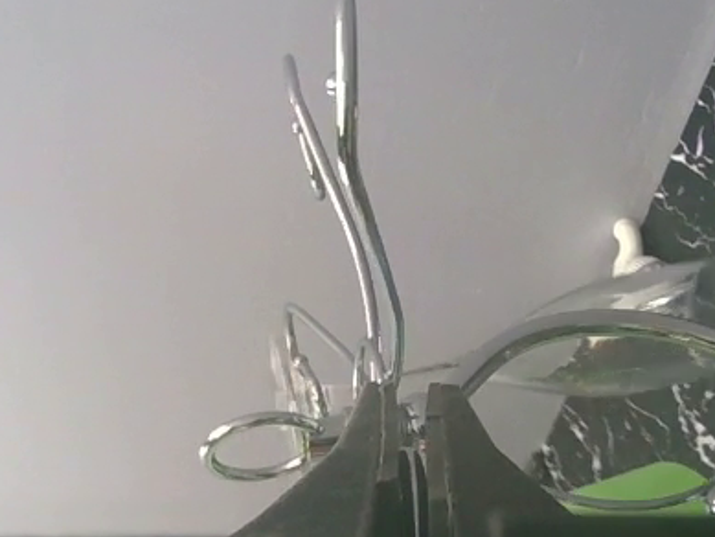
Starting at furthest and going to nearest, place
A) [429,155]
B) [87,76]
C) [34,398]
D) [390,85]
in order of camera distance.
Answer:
[34,398]
[429,155]
[390,85]
[87,76]

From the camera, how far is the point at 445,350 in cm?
69.7

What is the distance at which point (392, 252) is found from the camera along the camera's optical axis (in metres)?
0.628

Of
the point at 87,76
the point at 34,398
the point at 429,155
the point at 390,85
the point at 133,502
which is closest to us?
the point at 87,76

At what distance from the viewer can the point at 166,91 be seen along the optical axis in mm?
523

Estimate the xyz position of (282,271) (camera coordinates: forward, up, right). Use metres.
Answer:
(0.619, -0.003, -0.056)

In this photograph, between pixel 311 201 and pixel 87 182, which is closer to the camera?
pixel 87 182

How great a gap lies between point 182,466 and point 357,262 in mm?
263

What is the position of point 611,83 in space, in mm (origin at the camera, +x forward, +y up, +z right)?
(574, 135, 186)

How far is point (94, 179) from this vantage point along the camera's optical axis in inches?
21.62

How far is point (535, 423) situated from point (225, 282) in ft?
1.151

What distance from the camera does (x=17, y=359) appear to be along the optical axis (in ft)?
2.038

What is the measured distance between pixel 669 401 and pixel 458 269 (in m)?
0.197

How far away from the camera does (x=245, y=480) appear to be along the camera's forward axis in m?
0.747

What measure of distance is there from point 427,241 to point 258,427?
0.230m

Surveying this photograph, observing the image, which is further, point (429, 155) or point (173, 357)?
point (173, 357)

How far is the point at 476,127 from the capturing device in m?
0.578

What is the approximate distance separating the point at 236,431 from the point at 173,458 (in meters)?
0.062

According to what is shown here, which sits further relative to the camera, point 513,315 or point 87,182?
point 513,315

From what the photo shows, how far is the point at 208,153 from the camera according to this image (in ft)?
1.816

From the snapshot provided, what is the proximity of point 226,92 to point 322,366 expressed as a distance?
25.4 centimetres

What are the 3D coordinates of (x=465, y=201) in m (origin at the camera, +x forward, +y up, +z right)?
(0.613, 0.051, 0.085)

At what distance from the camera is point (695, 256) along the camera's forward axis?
577mm
